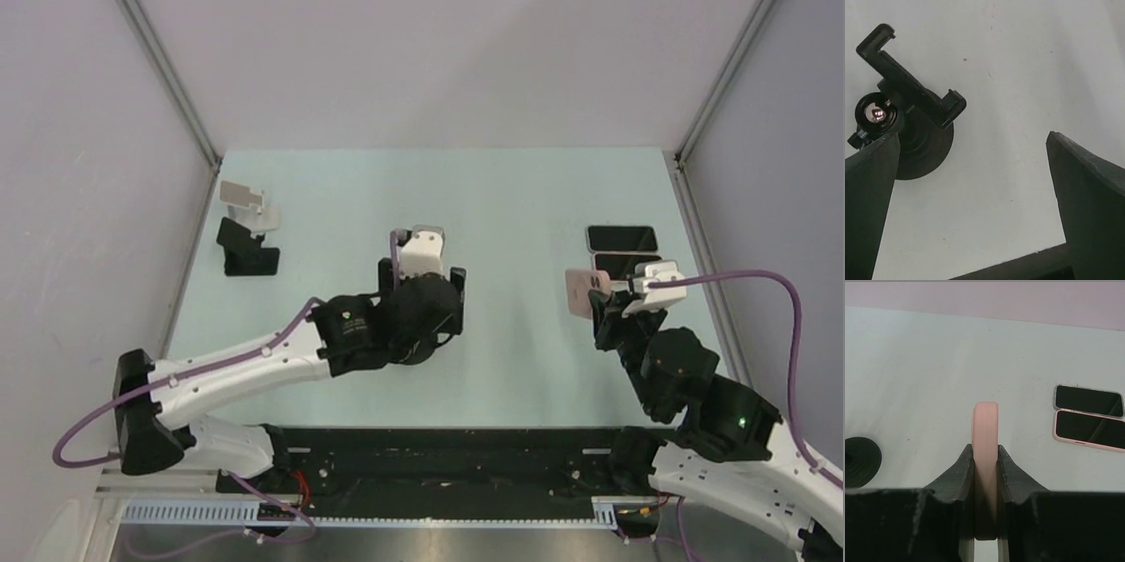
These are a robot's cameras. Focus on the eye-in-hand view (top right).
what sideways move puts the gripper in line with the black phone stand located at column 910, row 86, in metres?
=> 0.041 metres left.
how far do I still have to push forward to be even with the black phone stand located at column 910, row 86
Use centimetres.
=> 5.2 centimetres.
